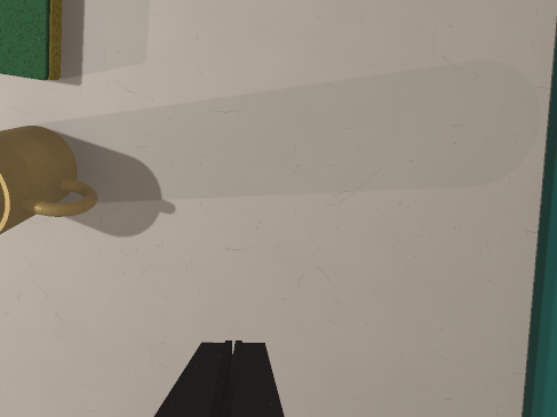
**Question:** Please determine how far apart the sponge at (12, 16) and the spot at pixel (494, 54) are. (Unit: centimeters) Round it.
**Answer:** 37 centimeters

**Question:** What depth does the camera see the sponge at (12, 16) at, in centimeters? Round it.
**Answer:** 38 centimeters

**Question:** Farther one, the spot at pixel (534, 363) or the spot at pixel (279, 23)?
**Answer:** The spot at pixel (534, 363)

**Question:** Q: distance between the spot at pixel (111, 115) and the spot at pixel (333, 98), in centimeters? Round it.
**Answer:** 19 centimeters

